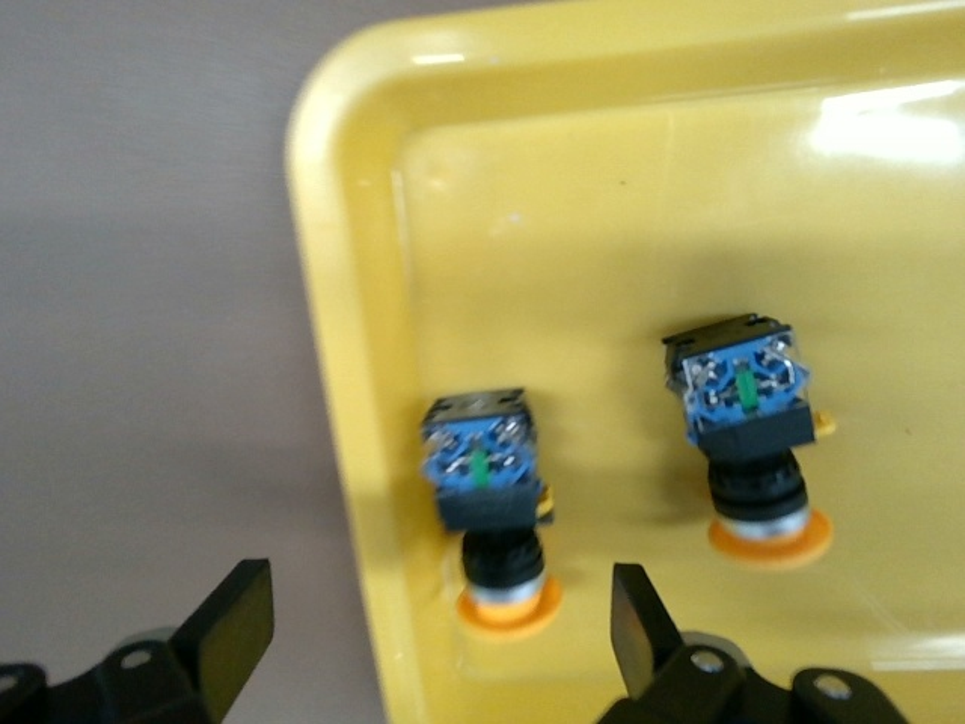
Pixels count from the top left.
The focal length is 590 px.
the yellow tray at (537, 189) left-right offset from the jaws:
3 cm right
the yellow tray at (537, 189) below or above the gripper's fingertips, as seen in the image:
above
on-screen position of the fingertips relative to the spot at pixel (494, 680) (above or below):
above
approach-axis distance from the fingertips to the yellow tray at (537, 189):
4 cm
